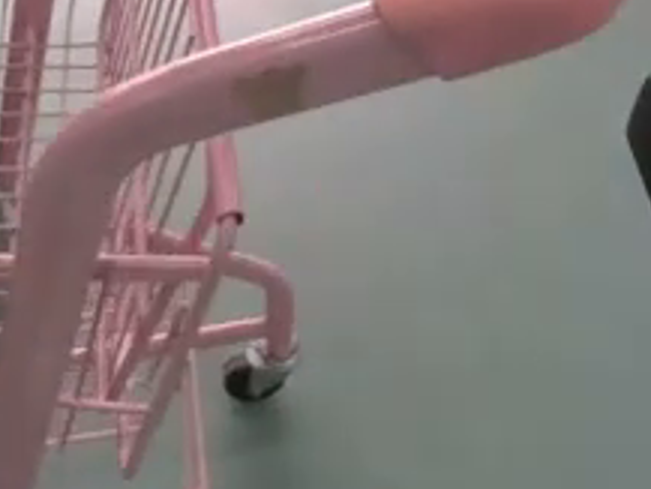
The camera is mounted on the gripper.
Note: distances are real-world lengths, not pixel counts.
[INFO] point (403, 337) / point (181, 457) distance: 31.4 centimetres
[INFO] distance camera to point (403, 337): 123.0 centimetres
[INFO] range point (439, 415) to point (313, 181): 35.4 centimetres
[INFO] estimated 3D distance, point (334, 307) to point (469, 478): 24.9 centimetres
[INFO] depth to point (439, 415): 118.1 centimetres
[INFO] measured depth of point (373, 484): 112.5 centimetres
[INFO] point (181, 457) distance from viewpoint: 107.4 centimetres
